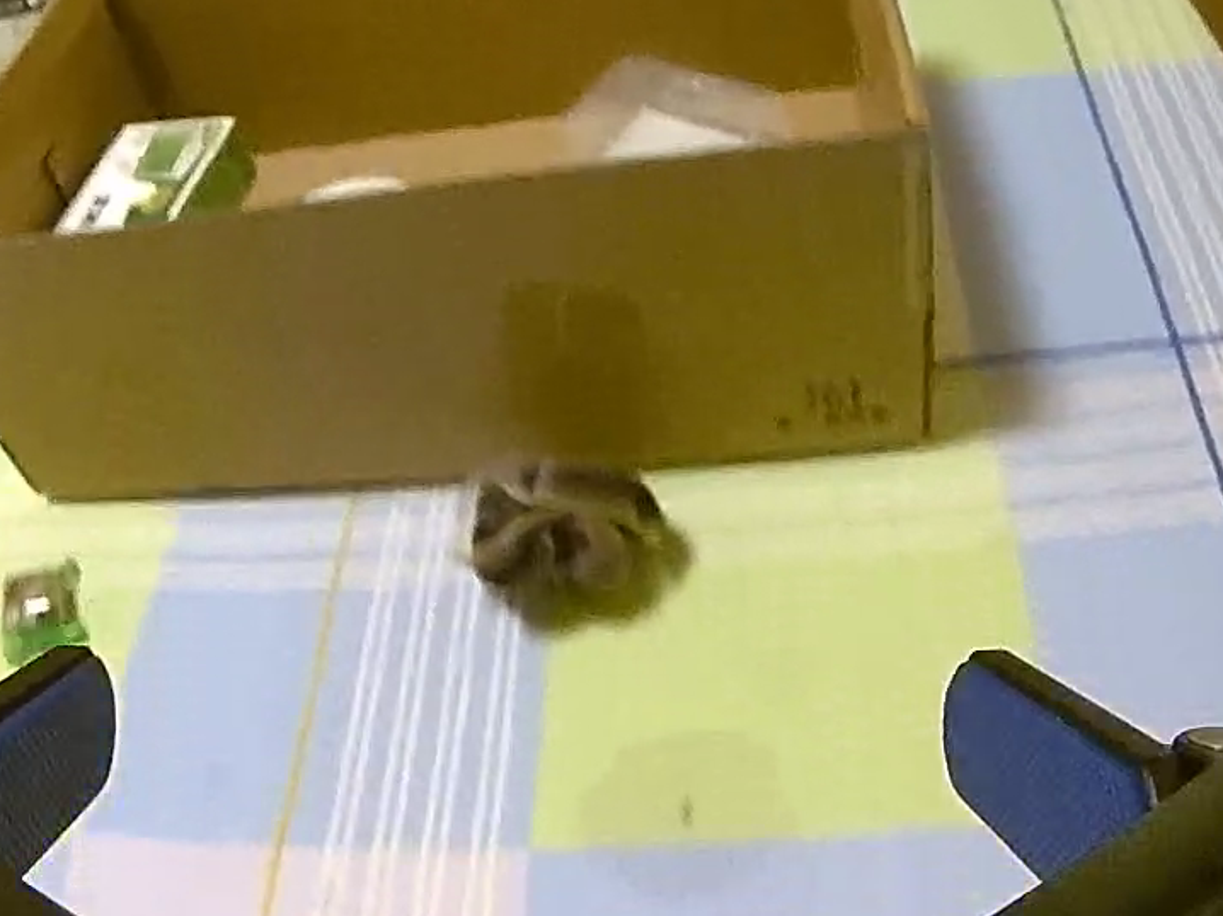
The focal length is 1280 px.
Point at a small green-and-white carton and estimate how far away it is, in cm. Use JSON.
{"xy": [160, 174], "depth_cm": 49.3}
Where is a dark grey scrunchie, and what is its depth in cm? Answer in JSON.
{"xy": [578, 523], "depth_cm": 37.2}
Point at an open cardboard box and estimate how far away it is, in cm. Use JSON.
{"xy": [433, 353], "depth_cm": 39.5}
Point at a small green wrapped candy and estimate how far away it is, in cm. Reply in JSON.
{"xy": [45, 612], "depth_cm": 42.2}
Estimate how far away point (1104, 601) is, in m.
0.355
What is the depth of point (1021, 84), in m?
0.539
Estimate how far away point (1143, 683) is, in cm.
33.2
